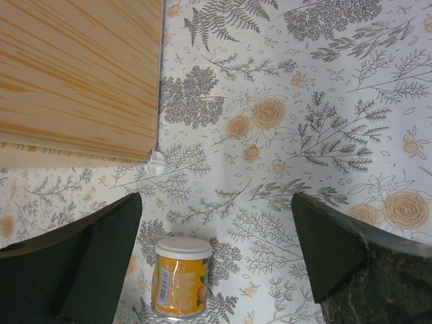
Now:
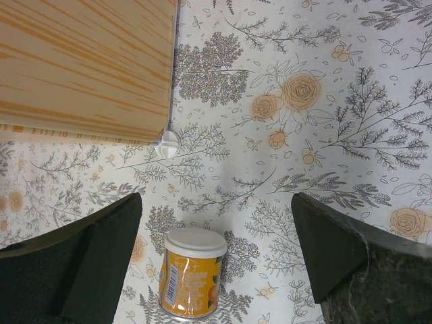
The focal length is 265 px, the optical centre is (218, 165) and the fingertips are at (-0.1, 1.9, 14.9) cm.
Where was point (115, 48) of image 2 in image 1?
[110, 81]
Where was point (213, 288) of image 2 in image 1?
[201, 288]
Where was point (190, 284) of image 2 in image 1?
[180, 285]
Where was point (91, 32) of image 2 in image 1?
[90, 68]
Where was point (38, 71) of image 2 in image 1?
[48, 101]
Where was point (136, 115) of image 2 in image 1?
[127, 137]
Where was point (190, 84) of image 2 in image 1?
[174, 110]
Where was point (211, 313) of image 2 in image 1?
[200, 313]
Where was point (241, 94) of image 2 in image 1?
[219, 117]
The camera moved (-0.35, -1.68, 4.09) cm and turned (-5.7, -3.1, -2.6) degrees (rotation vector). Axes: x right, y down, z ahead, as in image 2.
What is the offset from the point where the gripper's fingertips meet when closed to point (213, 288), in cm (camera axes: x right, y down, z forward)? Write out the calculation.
Match in image 1: (201, 288)
Lens distortion: small
Without the rotation = (201, 288) rotated by (5.7, 3.1, 2.6) degrees = (211, 256)
Shift in y = 256 - 288 = -32 px
Pixels from centre = 256 - 165 = 91 px
Depth = (focal length · move down - pixels from centre · move ahead) / shift = (265 · (-1.68) - 91 · 4.09) / (-32) = (-445.2 - 372.19) / (-32) = -817.39 / (-32) = 25.5 cm
Right of the camera ≈ -0.5 cm
Down from the camera ≈ 12.0 cm
Offset = (right, down, depth) - fingertips = (-0.5, 12.0, 25.5) - (-0.1, 1.9, 14.9) = (-0.4, 10.1, 10.6) cm
Between the fingers? no
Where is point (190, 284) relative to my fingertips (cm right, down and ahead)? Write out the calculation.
Match in image 1: (180, 285)
Lens distortion: small
Without the rotation = (180, 285) rotated by (5.7, 3.1, 2.6) degrees = (191, 252)
Shift in y = 252 - 284 = -32 px
Pixels from centre = 252 - 165 = 87 px
Depth = (focal length · move down - pixels from centre · move ahead) / shift = (265 · (-1.68) - 87 · 4.09) / (-32) = (-445.2 - 355.83) / (-32) = -801.03 / (-32) = 25.0 cm
Right of the camera ≈ -2.7 cm
Down from the camera ≈ 11.4 cm
Offset = (right, down, depth) - fingertips = (-2.7, 11.4, 25.0) - (-0.1, 1.9, 14.9) = (-2.6, 9.5, 10.1) cm
Between the fingers? no
